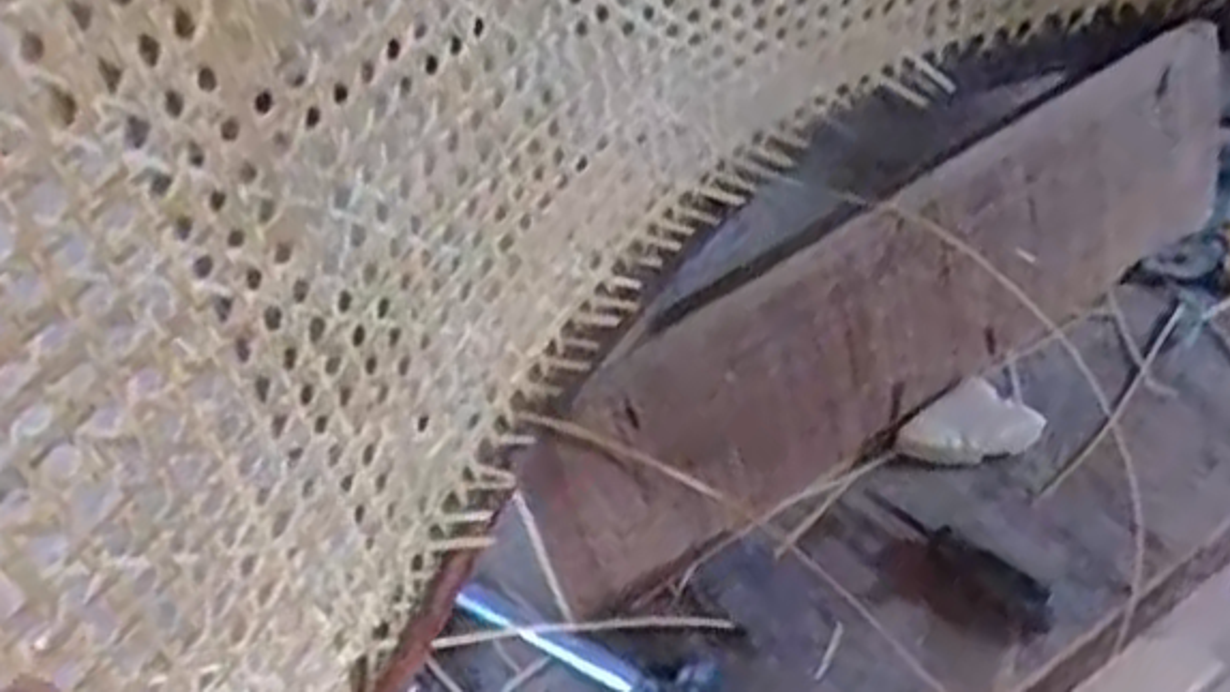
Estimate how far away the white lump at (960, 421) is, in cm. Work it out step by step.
Edge pixels: (894, 445), (1045, 420)
True size ≈ 9.3 cm
Size in the image = sqrt((1045 - 894)^2 + (445 - 420)^2) = 153 px
Focal length ≈ 1300 px
Distance from the camera = focal length * true size / size in the image = 1300 * 9.3 / 153 = 79.0 cm
